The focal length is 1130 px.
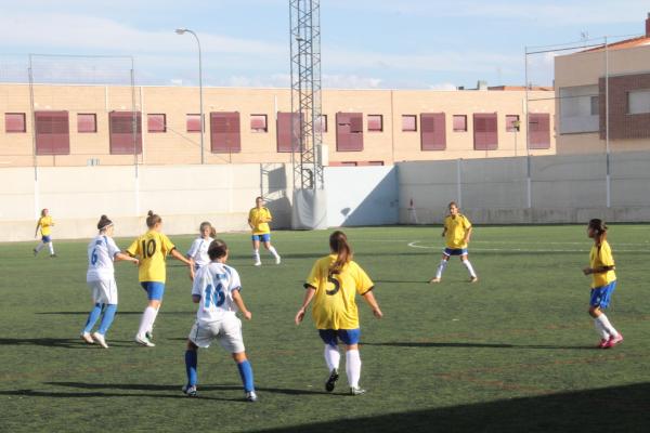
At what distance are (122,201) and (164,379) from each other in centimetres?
4448

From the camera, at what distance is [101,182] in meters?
55.5

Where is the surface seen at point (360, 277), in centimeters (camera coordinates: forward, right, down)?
(1119, 35, 60)

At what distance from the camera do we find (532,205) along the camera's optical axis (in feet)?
181

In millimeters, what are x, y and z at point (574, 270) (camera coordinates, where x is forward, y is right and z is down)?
(25828, 5691, 1222)

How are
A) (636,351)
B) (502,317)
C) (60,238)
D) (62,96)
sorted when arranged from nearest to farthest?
(636,351) < (502,317) < (60,238) < (62,96)

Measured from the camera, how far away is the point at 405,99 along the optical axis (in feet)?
261

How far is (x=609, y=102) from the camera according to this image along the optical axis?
62.1m

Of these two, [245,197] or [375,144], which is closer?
[245,197]

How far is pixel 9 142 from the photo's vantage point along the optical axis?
66.9 metres

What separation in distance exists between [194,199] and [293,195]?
18.1 feet

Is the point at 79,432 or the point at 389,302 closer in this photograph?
the point at 79,432

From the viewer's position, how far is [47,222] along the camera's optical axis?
39656mm

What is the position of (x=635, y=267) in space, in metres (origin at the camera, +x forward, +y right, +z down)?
(25.75, 7.05, 1.17)

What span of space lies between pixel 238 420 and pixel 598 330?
555 centimetres

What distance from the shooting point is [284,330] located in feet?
53.4

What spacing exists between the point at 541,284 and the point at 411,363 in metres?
10.1

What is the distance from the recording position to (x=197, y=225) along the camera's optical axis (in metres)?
57.5

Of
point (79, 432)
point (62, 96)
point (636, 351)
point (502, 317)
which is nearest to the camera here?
point (79, 432)

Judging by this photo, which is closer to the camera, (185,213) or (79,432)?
(79,432)

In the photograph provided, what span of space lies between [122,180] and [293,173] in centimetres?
995

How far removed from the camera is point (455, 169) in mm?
59625

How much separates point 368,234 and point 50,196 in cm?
1562
